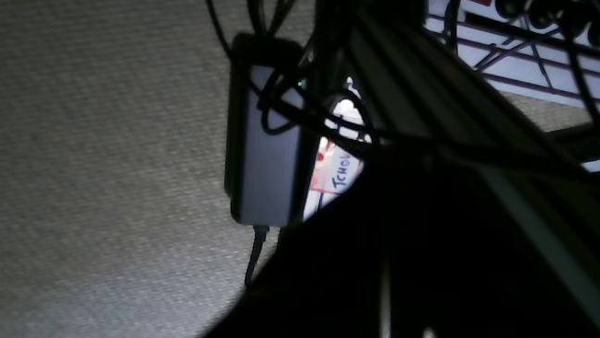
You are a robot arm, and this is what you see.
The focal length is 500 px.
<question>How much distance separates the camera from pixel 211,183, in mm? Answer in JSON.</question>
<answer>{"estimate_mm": 739}</answer>
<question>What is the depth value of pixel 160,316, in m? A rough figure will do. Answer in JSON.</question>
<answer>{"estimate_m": 0.83}</answer>
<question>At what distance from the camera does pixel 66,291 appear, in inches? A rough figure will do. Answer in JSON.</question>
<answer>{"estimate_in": 31}</answer>
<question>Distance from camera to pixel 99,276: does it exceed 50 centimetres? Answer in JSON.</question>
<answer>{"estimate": true}</answer>
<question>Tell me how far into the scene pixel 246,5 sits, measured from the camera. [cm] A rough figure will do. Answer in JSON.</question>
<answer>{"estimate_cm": 65}</answer>
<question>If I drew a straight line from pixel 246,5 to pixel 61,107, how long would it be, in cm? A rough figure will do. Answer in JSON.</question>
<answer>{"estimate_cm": 26}</answer>
